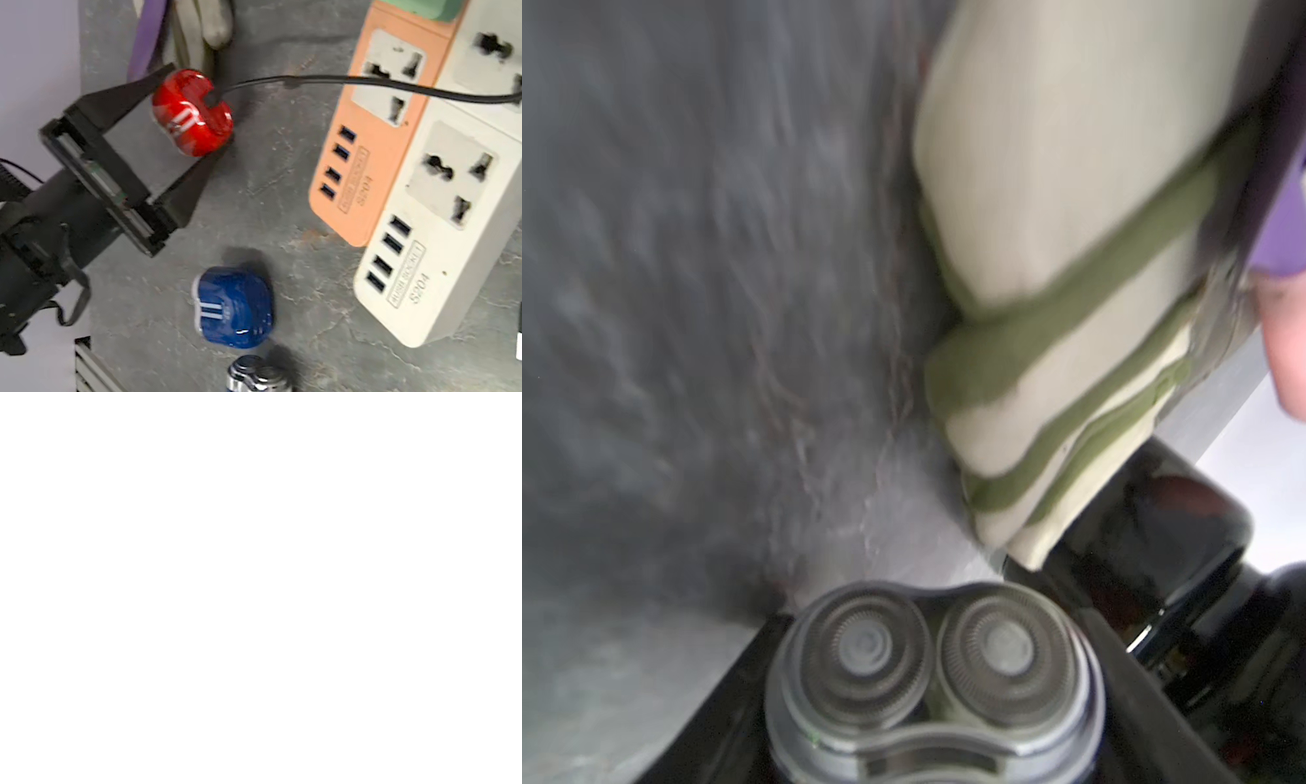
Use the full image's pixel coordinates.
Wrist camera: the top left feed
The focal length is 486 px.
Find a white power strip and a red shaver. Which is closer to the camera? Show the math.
White power strip: pixel (493, 175), depth ≈ 19.4 cm
Red shaver: pixel (194, 113), depth ≈ 33.4 cm
Comparison: 19.4 < 33.4
Closer: white power strip
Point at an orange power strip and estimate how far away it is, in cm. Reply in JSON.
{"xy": [374, 139], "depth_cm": 23.7}
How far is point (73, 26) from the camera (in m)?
0.635
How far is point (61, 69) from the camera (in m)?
0.636
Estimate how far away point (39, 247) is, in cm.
28.9
